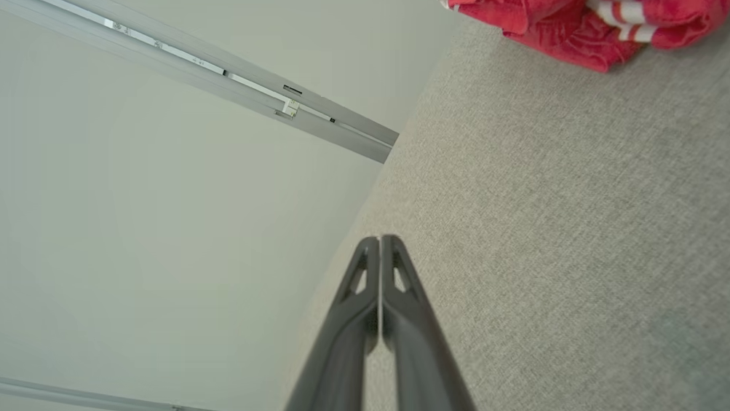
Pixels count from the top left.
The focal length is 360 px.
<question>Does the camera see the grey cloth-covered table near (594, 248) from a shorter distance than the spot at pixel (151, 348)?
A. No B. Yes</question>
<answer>B</answer>
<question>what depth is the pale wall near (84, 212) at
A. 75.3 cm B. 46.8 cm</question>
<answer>A</answer>
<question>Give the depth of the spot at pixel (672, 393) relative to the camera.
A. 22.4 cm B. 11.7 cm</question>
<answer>B</answer>
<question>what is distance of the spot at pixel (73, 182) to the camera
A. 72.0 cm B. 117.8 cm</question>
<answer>A</answer>
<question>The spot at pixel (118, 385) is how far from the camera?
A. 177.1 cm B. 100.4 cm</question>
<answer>B</answer>
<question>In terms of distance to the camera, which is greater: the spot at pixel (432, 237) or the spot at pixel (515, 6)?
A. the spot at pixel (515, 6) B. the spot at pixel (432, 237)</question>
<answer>B</answer>
